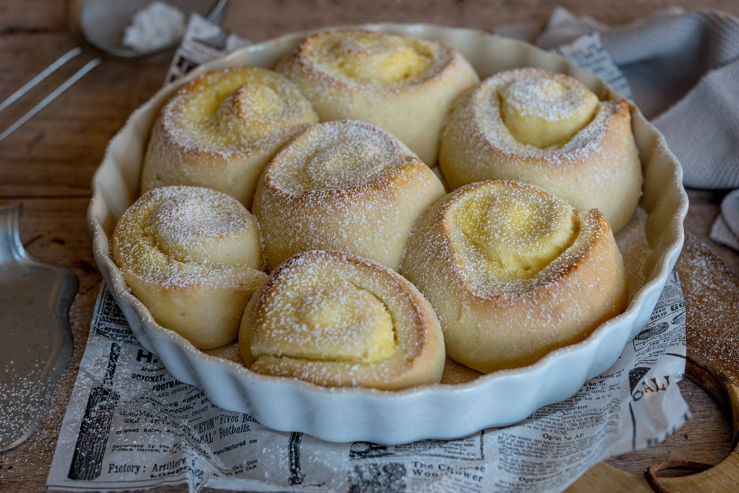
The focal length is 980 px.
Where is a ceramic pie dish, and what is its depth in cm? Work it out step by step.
Position in the image: (415, 401)
Endpoints: (113, 294), (668, 272)
Span in the image = sqrt((668 - 113)**2 + (294 - 272)**2) = 555 px
Physical span ~ 24.7 cm
Distance from the camera = focal length * physical span / span in the image = 980 * 24.7 / 555 = 43.6 cm
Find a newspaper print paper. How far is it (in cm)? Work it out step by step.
Position in the image: (264, 459)
Endpoints: (68, 410), (680, 401)
Span in the image = sqrt((680 - 68)**2 + (410 - 401)**2) = 612 px
Physical span ~ 27.4 cm
Distance from the camera = focal length * physical span / span in the image = 980 * 27.4 / 612 = 43.9 cm
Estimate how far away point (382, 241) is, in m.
0.475
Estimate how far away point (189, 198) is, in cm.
49.5
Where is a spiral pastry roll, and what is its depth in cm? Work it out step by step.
Position in the image: (513, 272)
Endpoints: (405, 256), (626, 291)
Span in the image = sqrt((626 - 405)**2 + (291 - 256)**2) = 224 px
Physical span ~ 10.4 cm
Distance from the camera = focal length * physical span / span in the image = 980 * 10.4 / 224 = 45.5 cm
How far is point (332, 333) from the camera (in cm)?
42.0
